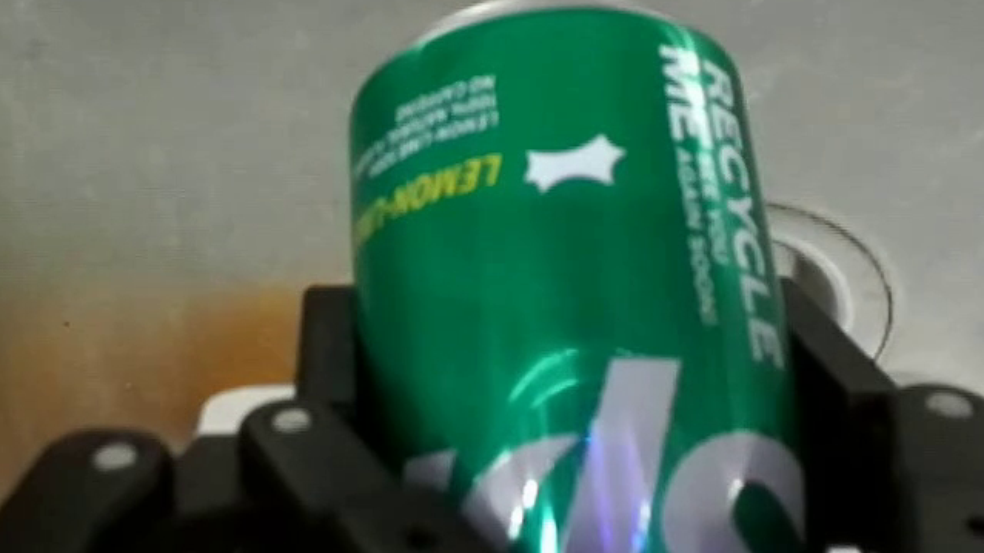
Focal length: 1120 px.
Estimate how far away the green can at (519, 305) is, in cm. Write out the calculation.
Actual span ≈ 5.2 cm
Opposite edges: (360, 324), (778, 276)
Span in pixels = √((778 − 360)² + (324 − 276)²) = 421 px
Distance = focal length × actual span / span in pixels = 1120 × 5.2 / 421 = 13.8 cm
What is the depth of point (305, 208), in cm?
26.4
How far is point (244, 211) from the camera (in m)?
0.26
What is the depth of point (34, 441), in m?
0.29
